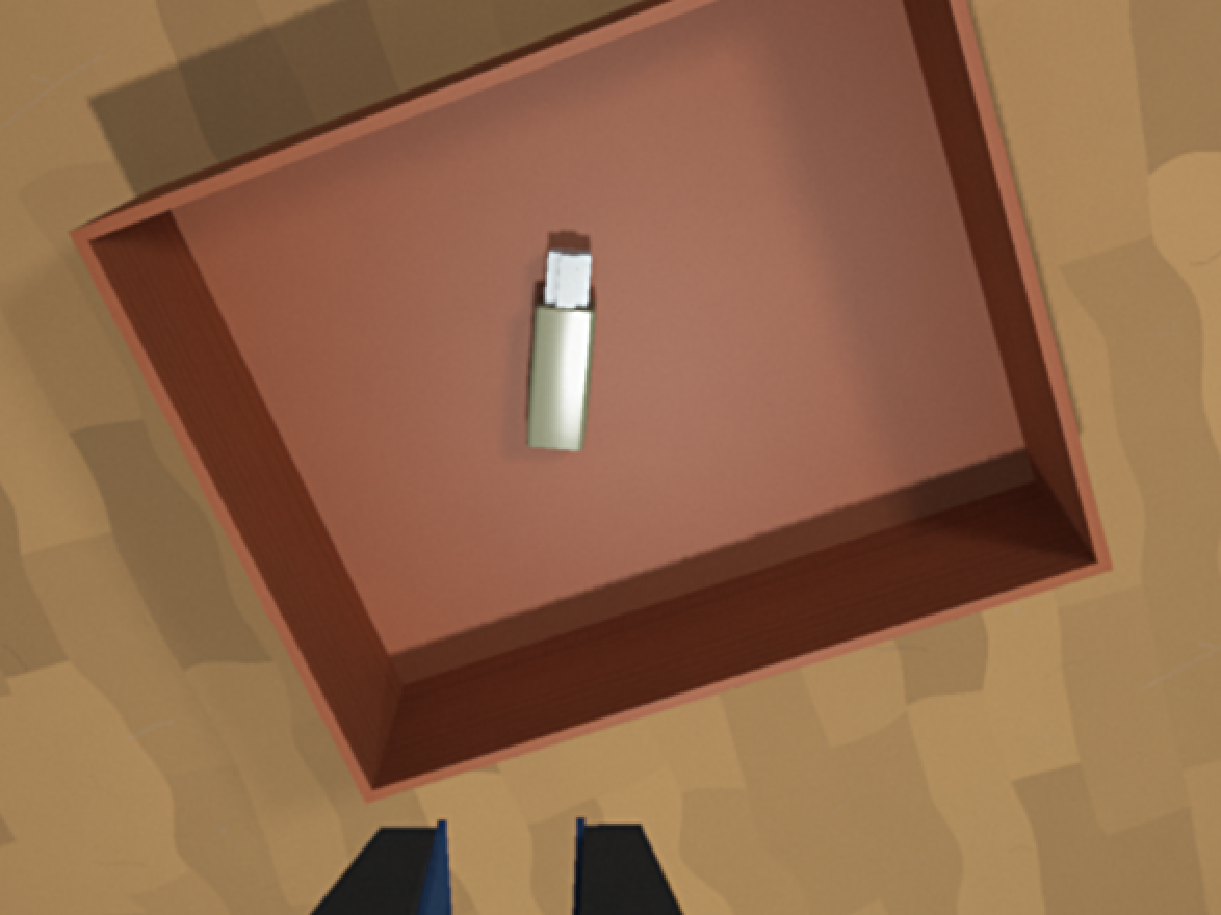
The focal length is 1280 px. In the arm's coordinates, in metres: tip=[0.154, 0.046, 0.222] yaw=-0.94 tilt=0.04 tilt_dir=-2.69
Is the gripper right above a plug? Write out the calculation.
Plug: pixel (562, 354)
Going straight down, the gripper lands at: (580, 306)
Error right in the picture ≈ -0.004 m
Error up in the picture ≈ -0.013 m
Picture right, in the arm's axes = (cos(yaw), sin(yaw)) = (cos(-0.94), sin(-0.94)) = (0.590, -0.808)
Picture up, in the arm's axes = (-sin(yaw), cos(yaw)) = (0.808, 0.590)
Move = error right × picture right + error up × picture up = -0.004 × (0.590, -0.808) + (-0.013) × (0.808, 0.590) = (-0.013, -0.004) m
Goal = tip + move = (0.154, 0.046) + (-0.013, -0.004) = (0.141, 0.042) m
Length of the move = √((-0.013)² + (-0.004)²) = 0.014 m
Lined up (within 0.02 m)? 0.014 < 0.02, so yes
